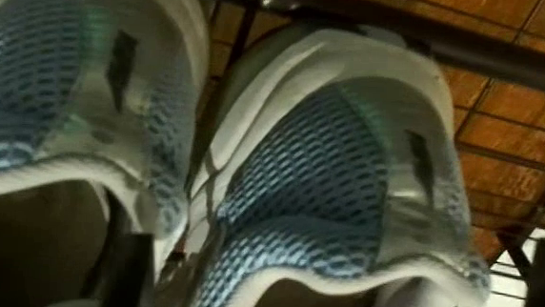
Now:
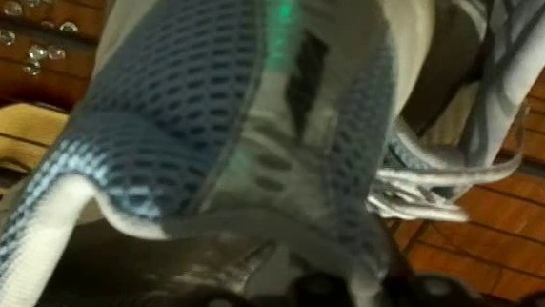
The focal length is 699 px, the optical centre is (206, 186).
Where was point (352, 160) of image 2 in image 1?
moved
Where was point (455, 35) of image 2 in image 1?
[72, 214]
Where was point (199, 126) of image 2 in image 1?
moved
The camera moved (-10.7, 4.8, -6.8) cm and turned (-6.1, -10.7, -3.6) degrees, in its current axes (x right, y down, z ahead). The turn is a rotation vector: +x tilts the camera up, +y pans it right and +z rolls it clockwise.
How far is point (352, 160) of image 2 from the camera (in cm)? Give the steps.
Match in image 1: it moved, so can't triangulate
Estimated depth ~ 14.6 cm
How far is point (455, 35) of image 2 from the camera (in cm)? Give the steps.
Match in image 1: (72, 214)
Lens distortion: small
Without the rotation = (72, 214) rotated by (6.1, 10.7, 3.6) degrees = (205, 135)
Disparity in x = 205 - 455 = -250 px
Pixels from centre = 205 - 206 = -1 px
Depth = (focal length * move right - pixels from centre * move ahead) / disparity = (699 * (-10.7) - (-1) * (-6.8)) / (-250) = (-7479.3 - 6.8) / (-250) = -7486.1 / (-250) = 29.9 cm
